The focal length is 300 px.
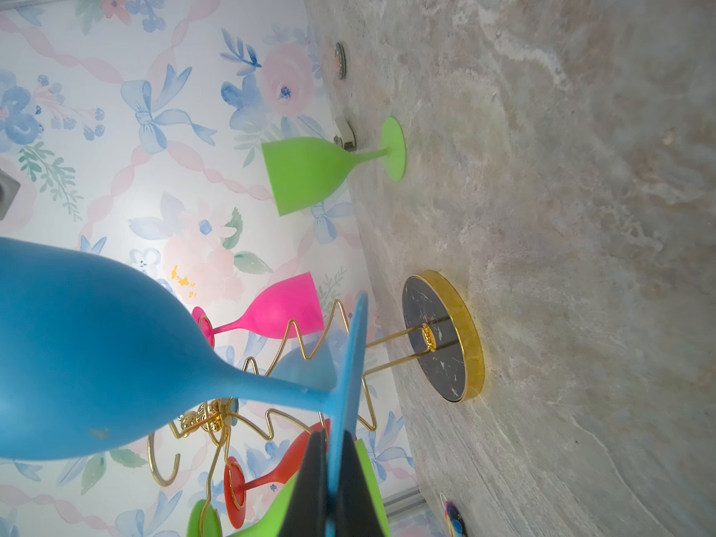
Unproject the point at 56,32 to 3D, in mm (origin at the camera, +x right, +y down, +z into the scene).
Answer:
(-608, -445, 559)

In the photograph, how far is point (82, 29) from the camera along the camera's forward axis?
22.41 inches

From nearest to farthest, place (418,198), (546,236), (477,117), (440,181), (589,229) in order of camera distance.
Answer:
(589,229) → (546,236) → (477,117) → (440,181) → (418,198)

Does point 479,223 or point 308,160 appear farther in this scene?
point 308,160

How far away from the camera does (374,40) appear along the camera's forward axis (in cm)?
38.5

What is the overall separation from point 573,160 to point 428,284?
7.68 inches

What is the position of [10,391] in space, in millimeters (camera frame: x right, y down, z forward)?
(-107, 35, 81)

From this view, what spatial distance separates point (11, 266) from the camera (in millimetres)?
95

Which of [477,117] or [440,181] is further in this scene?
[440,181]

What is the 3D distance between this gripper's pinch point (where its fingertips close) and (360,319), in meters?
0.043

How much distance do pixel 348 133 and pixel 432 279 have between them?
12.41 inches

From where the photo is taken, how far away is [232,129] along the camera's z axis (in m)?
0.646

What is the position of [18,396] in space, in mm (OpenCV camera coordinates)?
(-105, 37, 82)

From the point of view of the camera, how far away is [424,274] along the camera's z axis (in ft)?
1.245

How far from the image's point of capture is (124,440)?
101mm

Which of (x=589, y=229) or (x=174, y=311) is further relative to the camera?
(x=589, y=229)

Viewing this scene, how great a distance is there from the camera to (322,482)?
2.77 inches

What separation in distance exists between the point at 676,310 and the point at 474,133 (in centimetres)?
16.6

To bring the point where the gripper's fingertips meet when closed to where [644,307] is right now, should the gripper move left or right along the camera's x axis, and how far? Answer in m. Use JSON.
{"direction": "right", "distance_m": 0.157}

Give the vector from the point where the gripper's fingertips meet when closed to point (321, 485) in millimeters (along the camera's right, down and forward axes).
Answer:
(1, -5, -23)

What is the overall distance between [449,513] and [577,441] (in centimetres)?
38.9

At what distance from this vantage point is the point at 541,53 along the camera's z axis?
19.0cm

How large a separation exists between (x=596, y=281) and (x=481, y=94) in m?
0.147

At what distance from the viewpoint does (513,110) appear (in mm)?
218

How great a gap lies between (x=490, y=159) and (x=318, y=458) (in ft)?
0.787

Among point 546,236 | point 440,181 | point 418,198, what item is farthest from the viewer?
point 418,198

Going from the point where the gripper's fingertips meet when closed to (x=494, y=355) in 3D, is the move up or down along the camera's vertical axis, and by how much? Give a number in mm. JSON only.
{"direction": "down", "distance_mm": 27}
